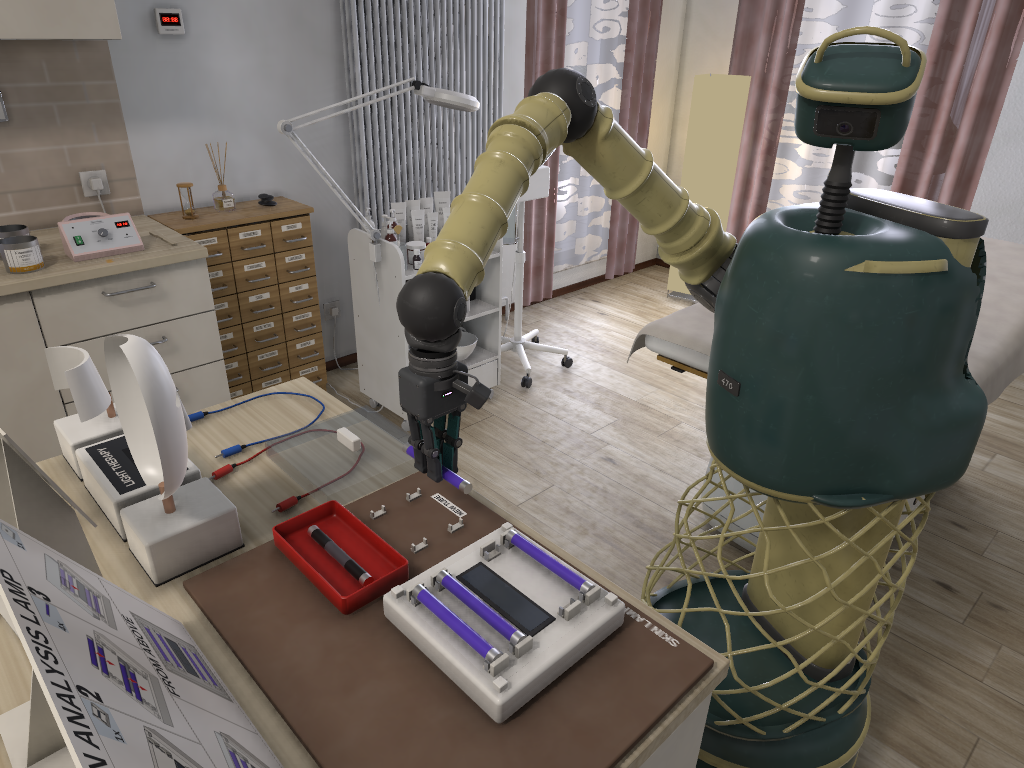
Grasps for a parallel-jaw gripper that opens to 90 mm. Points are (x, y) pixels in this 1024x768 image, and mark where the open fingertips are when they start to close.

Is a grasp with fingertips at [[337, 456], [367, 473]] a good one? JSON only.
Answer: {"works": false, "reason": "slips"}

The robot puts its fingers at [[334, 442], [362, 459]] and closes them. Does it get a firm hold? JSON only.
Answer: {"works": true}

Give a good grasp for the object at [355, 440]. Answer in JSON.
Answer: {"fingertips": [[333, 441], [367, 460]]}

